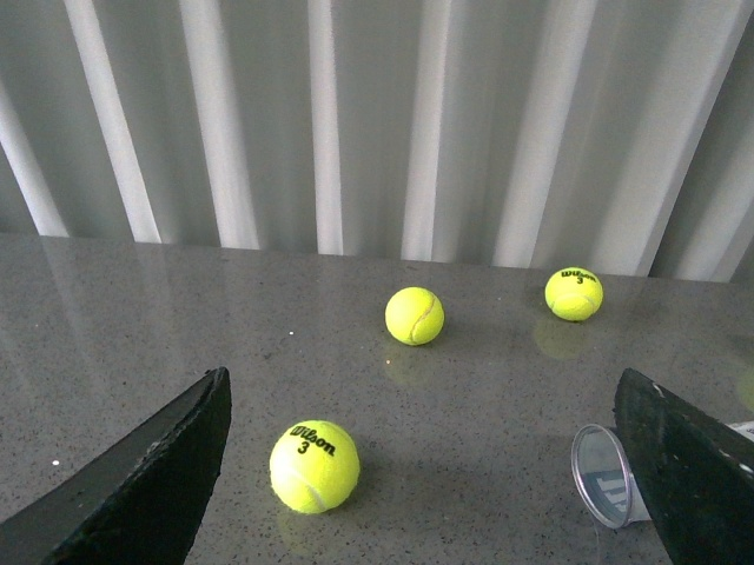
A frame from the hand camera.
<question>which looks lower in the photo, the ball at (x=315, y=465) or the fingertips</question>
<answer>the ball at (x=315, y=465)</answer>
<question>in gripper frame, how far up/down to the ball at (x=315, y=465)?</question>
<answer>down by 20.8 cm</answer>
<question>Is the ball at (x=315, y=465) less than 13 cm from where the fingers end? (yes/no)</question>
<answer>no</answer>
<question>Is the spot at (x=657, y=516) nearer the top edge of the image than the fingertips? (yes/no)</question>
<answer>no</answer>
